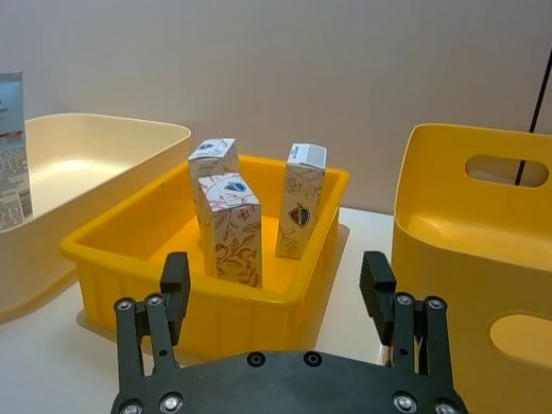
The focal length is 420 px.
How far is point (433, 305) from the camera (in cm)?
14.6
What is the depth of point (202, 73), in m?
0.54
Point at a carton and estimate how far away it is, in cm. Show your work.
Pixel: (306, 165)
Edge pixels: (293, 258), (308, 144)
Span in pixels = sqrt((308 - 293)^2 + (258 - 144)^2) = 115 px
True span ≈ 11.2 cm
Depth = focal length * true span / span in pixels = 420 * 11.2 / 115 = 40.9 cm
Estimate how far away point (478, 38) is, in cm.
42.2
